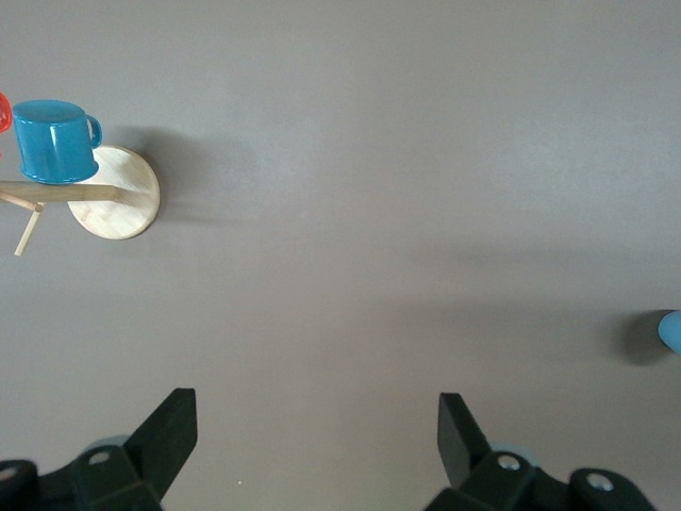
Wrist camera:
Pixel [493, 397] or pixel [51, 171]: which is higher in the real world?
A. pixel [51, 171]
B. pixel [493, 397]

A

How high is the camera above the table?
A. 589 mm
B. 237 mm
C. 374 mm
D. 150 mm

A

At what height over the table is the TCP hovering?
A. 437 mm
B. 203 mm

A

